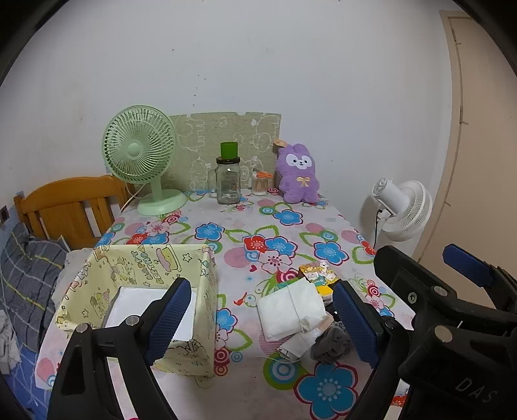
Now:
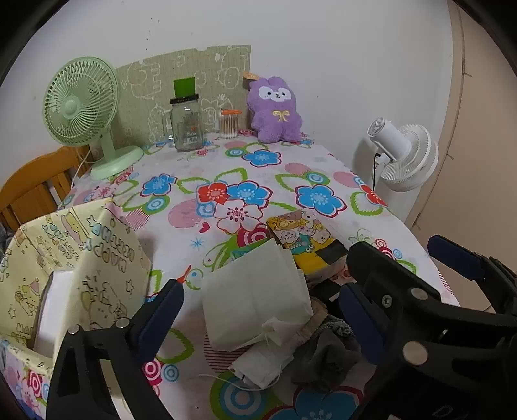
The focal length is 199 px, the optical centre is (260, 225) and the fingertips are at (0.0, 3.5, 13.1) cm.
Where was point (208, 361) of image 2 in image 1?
[262, 348]
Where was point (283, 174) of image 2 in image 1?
[304, 232]
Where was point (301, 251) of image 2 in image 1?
[319, 284]
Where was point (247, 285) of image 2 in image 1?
[291, 301]
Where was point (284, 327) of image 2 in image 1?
[313, 322]
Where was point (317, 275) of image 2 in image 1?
[328, 298]
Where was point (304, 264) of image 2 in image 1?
[321, 291]
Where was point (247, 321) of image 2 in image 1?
[292, 319]
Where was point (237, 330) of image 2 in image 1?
[285, 325]
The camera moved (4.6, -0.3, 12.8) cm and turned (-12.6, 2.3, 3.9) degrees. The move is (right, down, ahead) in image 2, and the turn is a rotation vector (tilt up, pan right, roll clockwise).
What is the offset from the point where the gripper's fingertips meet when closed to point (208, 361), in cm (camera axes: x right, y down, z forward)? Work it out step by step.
In image 1: (262, 348)
Lens distortion: large, but it mostly cancels out here
Corrected for the turn = (262, 348) rotated by (12.6, -2.3, -3.9) degrees = (260, 294)
Shift in y = 294 - 361 = -67 px
Pixels from centre = 294 - 225 = 69 px
Depth = (focal length * move down - pixels from centre * move ahead) / shift = (199 * (-0.3) - 69 * 12.8) / (-67) = (-59.7 - 883.2) / (-67) = -942.9 / (-67) = 14.1 cm
Right of the camera: about -4.5 cm
Down from the camera: about 11.9 cm
From the fingertips = (right, down, depth) - fingertips = (-4.5, 11.9, 14.1) - (0.0, 3.5, 13.1) = (-4.5, 8.4, 1.0) cm
Would closing now pinch that exact spot? no
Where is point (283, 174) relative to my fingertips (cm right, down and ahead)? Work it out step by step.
In image 1: (304, 232)
Lens distortion: too large to triangulate
Depth: about 35.5 cm
Right of the camera: about 4.2 cm
Down from the camera: about -9.4 cm
From the fingertips = (right, down, depth) - fingertips = (4.2, -9.4, 35.5) - (0.0, 3.5, 13.1) = (4.2, -12.9, 22.4) cm
Would closing now pinch that exact spot? no
